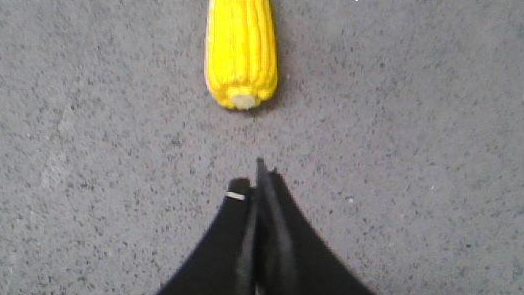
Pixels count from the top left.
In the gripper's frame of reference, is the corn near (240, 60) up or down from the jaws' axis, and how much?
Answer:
Down 0.033 metres.
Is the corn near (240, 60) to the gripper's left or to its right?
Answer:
Left.
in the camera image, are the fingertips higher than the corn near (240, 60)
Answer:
No.
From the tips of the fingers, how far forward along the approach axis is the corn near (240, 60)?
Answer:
~0.216 metres.
